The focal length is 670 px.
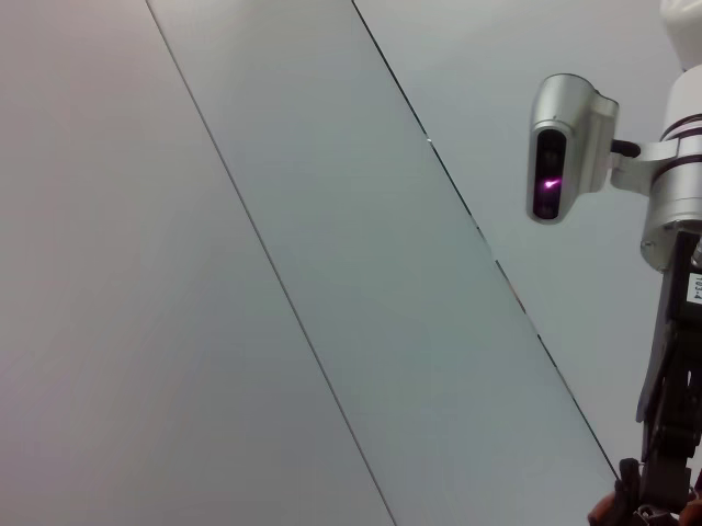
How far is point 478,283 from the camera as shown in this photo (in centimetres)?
91.7

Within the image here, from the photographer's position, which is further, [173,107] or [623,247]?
[623,247]

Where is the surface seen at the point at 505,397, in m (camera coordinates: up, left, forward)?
(-0.161, -0.198, 0.823)

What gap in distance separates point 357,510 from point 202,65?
0.480m

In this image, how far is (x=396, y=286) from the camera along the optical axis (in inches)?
30.52

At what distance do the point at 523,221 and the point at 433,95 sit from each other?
0.232 metres

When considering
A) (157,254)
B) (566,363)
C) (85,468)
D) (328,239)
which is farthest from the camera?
(566,363)

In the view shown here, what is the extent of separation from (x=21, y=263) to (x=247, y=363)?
19.4 centimetres

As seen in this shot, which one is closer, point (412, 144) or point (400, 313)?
point (400, 313)

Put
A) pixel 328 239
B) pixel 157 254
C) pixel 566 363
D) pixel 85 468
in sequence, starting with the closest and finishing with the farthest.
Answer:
pixel 85 468 → pixel 157 254 → pixel 328 239 → pixel 566 363

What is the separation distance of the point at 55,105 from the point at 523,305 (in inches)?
26.10

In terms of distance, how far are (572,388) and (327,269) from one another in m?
0.434

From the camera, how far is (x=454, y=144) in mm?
988

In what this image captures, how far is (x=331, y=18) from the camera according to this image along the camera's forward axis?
3.196ft

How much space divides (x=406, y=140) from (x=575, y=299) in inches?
12.73

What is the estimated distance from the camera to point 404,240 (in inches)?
32.90

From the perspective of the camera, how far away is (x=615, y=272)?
34.53 inches

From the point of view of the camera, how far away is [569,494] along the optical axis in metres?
0.813

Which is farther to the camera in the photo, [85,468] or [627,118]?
[627,118]

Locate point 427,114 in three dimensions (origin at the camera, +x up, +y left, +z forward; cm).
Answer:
(22.8, -12.5, 100.6)

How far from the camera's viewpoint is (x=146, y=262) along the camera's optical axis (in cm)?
55.1

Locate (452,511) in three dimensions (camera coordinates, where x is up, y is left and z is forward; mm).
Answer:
(-239, -106, 655)

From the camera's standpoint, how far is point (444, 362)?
0.768 meters
